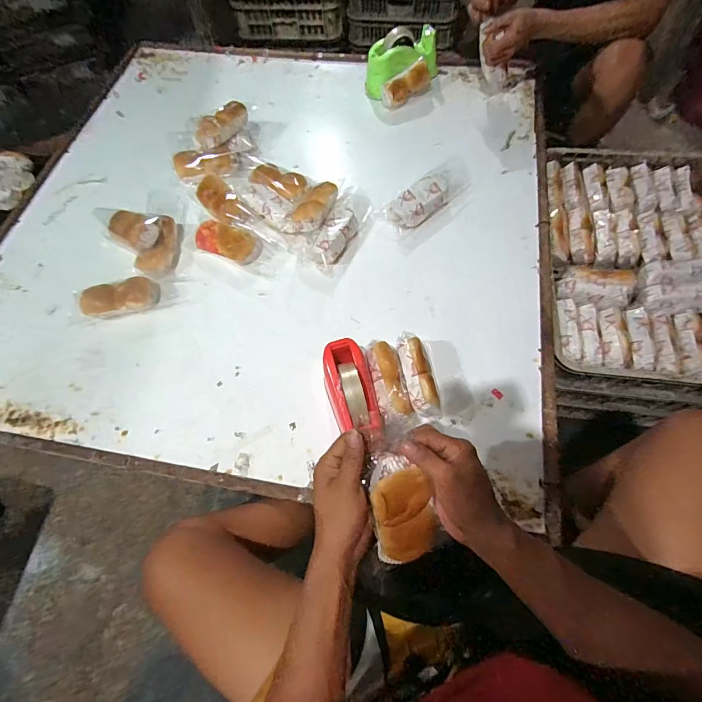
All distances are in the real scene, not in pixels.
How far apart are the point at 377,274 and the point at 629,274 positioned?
0.560 m

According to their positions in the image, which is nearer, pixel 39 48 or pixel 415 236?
pixel 415 236

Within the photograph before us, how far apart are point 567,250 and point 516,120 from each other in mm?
403

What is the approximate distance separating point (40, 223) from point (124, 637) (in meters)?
0.990

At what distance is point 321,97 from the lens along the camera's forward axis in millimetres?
1120

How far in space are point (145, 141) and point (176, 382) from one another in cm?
72.8

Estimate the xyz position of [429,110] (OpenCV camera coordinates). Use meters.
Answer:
(0.219, -0.675, 1.084)

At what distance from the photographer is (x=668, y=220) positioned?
0.895 metres

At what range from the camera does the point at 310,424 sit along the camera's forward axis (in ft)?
2.267

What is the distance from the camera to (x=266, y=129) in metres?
1.050

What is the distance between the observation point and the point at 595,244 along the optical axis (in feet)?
2.898

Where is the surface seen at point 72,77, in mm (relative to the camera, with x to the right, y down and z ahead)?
(-1352, -1328, 1877)

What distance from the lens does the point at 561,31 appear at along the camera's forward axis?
3.237ft

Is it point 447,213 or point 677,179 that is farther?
point 677,179

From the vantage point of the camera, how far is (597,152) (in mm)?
993

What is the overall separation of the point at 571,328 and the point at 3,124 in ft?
8.354

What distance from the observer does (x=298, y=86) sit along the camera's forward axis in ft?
3.812

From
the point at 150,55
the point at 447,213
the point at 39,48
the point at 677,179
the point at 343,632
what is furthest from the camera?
the point at 39,48

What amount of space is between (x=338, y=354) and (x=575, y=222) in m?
0.672

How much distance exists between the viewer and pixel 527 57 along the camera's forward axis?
3.584 feet

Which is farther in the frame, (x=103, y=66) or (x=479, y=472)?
(x=103, y=66)

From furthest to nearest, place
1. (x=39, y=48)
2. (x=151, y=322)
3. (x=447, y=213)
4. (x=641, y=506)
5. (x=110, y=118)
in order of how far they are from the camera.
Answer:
(x=39, y=48), (x=110, y=118), (x=447, y=213), (x=151, y=322), (x=641, y=506)

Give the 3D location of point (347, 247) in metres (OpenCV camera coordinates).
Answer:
(-0.008, -0.225, 0.840)
